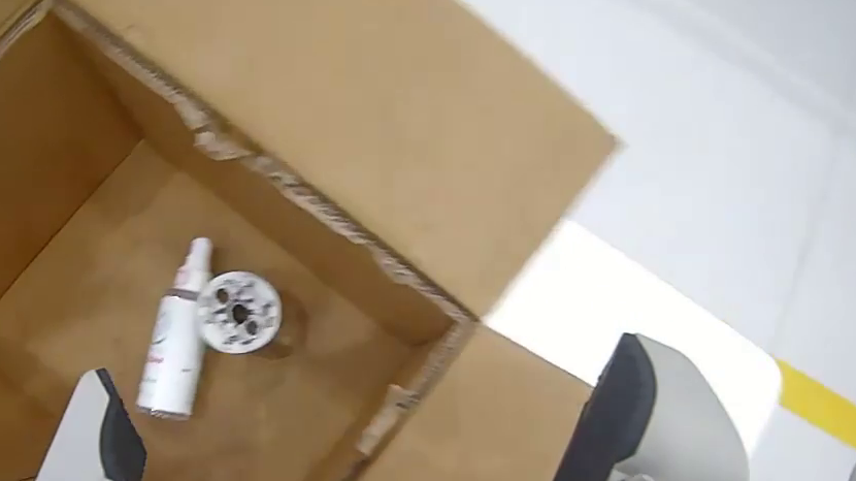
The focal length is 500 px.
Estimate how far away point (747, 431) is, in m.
0.445
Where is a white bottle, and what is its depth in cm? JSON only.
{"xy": [168, 386], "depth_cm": 37.7}
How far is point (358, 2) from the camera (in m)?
0.262
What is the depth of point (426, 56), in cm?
26.2
